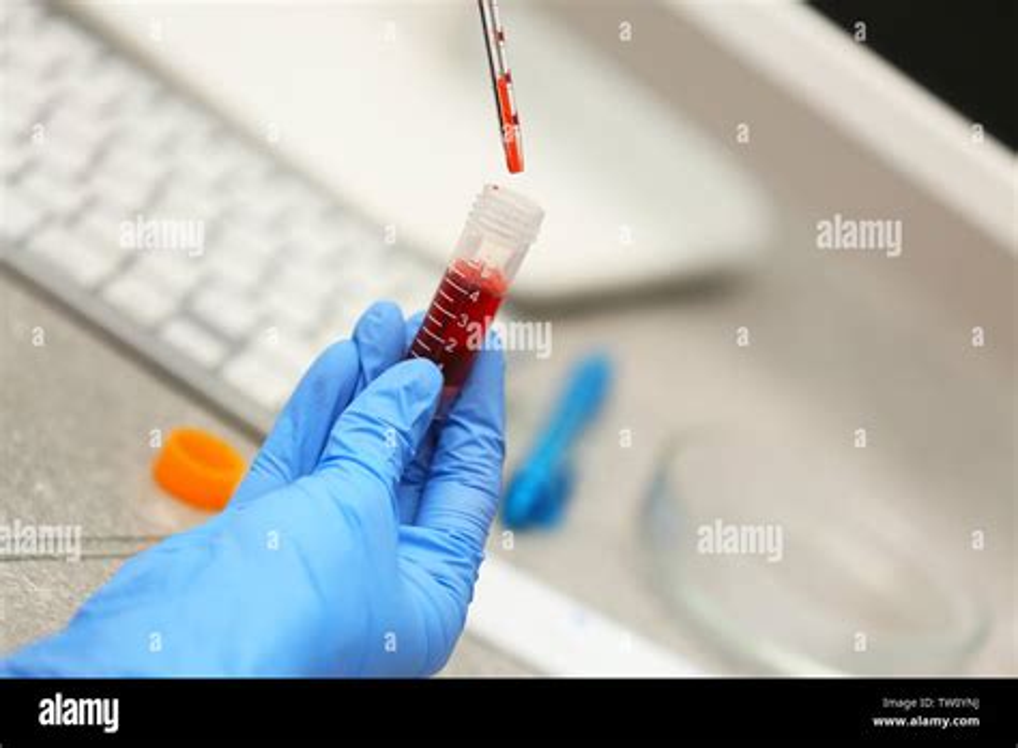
In reality, the orange container lid at <198, 469> is 2.1 cm wide.
Measured from the camera, the glass petri dish at <802, 564> is 65.0 cm away.
Along its longest axis, the glass petri dish at <802, 564> measures 10.4 cm.
